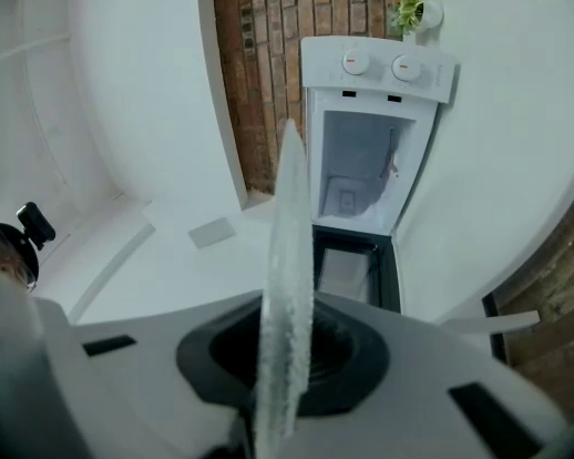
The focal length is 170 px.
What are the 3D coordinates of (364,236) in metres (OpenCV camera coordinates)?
(0.204, 0.022, 0.423)

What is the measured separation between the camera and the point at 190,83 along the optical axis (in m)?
0.44

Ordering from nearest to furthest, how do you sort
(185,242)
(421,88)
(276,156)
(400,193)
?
1. (421,88)
2. (400,193)
3. (276,156)
4. (185,242)

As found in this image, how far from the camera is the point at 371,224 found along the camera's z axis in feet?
1.40

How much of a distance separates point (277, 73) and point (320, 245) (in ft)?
2.10

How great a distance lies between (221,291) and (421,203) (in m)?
0.81

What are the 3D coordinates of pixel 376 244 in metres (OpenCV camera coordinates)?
(0.229, 0.043, 0.405)

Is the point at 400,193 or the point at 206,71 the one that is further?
the point at 206,71

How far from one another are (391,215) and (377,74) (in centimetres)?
30.8

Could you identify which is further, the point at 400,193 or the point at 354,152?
the point at 354,152

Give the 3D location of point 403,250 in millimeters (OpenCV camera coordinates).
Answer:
(274, 55, 350)

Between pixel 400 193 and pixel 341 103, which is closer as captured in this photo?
pixel 341 103

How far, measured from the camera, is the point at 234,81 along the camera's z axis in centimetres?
52.5

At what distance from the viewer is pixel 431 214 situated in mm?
253

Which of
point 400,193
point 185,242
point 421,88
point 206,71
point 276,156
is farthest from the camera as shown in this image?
point 185,242

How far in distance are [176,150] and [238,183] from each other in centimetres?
37.5

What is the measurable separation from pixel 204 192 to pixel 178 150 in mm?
264

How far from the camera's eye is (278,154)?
0.73 meters

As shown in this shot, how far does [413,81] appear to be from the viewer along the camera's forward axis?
150mm

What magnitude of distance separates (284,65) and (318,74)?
451mm

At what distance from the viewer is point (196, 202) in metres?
0.94

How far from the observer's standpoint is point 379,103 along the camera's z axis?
0.702 ft

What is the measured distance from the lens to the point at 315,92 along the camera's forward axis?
23.2 centimetres
